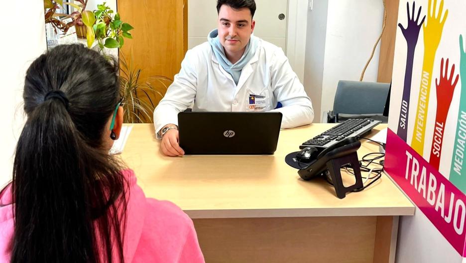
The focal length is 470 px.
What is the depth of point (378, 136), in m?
2.051
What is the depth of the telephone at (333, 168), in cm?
152.6
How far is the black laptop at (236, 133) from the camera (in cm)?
176.9
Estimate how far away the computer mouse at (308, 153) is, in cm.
176.8
